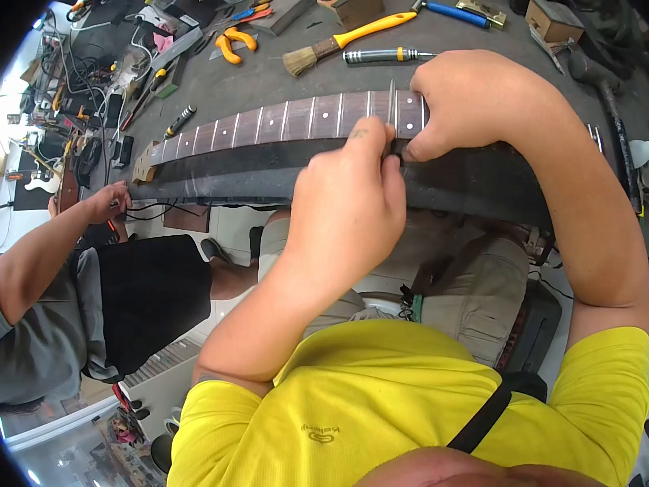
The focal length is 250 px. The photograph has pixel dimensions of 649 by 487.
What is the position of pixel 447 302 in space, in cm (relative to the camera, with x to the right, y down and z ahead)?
(23.6, 11.1, 42.8)

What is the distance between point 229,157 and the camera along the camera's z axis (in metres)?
0.329

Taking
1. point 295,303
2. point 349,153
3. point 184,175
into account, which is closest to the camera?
point 349,153

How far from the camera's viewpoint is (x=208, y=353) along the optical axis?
26.0 cm

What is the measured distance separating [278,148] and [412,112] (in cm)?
16.7

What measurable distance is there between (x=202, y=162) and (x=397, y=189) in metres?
0.314

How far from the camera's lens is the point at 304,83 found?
278 millimetres

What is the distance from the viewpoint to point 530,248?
48.9cm

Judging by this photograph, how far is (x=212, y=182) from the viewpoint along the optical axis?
1.130ft

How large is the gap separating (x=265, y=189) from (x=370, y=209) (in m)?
0.187

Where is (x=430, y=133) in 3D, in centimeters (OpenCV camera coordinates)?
(8.6, -9.2, 18.0)

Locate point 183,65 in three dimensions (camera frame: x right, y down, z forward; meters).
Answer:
(-0.316, -0.391, 0.376)

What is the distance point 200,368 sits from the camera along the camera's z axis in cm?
27.1

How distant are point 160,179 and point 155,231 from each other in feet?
5.002

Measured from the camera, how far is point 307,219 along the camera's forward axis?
181 mm

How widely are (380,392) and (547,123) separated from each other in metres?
0.268

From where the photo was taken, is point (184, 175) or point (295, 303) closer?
point (295, 303)

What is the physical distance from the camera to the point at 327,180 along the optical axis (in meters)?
0.163

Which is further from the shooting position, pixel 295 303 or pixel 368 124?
pixel 295 303

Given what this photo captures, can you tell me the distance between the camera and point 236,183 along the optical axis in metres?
0.324

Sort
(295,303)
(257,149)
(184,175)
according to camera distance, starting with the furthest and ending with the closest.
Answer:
(184,175) → (257,149) → (295,303)

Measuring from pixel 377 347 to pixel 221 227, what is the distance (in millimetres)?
1218

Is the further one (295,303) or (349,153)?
(295,303)
